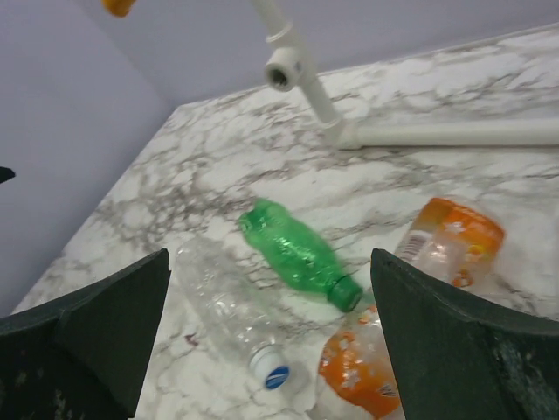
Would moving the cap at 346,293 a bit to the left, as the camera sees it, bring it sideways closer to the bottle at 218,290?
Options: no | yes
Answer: yes
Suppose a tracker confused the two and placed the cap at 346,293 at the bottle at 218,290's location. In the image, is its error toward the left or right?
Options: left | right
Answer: left
